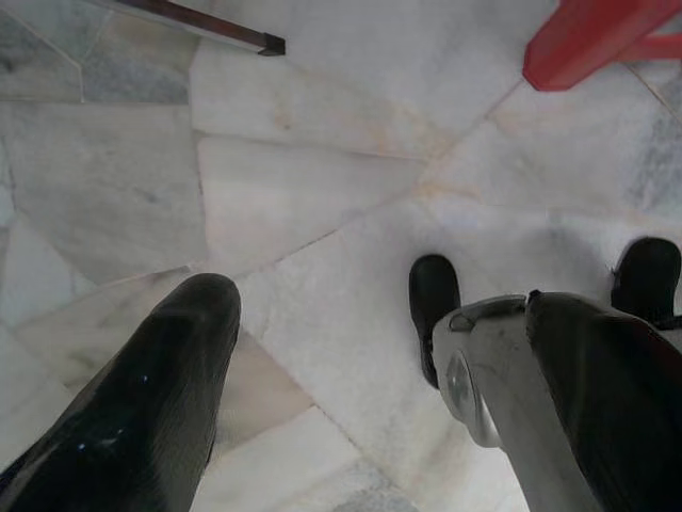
Input: What distance is the surface at 182,163 from the camera at?
A) 42.1 cm B) 64.0 cm C) 97.4 cm D) 148.3 cm
Output: B)
Input: Along the viewing direction, how far away is the surface at 243,393?
A) 31.7 cm B) 67.0 cm C) 46.1 cm
Output: B)
Input: Estimate the real-world distance between the surface at 182,163 and the surface at 448,42.
A) 41.7 cm B) 21.2 cm
Output: A)
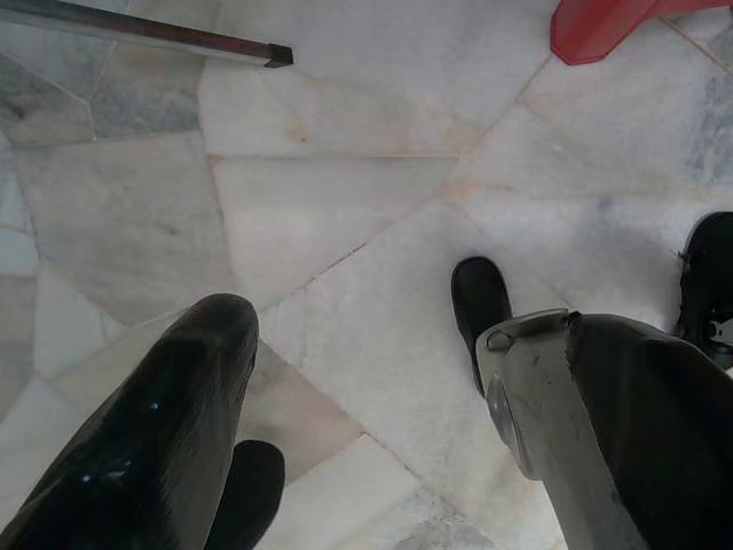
Input: What distance is the surface at 655,254 from the camera at?
A) 12.3 cm B) 26.8 cm C) 58.4 cm
Output: C)
Input: Along the viewing direction, how far away is the surface at 682,100?
A) 5.7 cm B) 12.2 cm C) 56.1 cm D) 26.1 cm
Output: C)
Input: Estimate the real-world distance between the surface at 314,512 and the surface at 197,364.
A) 33.7 cm B) 7.7 cm C) 16.1 cm D) 70.5 cm
Output: D)
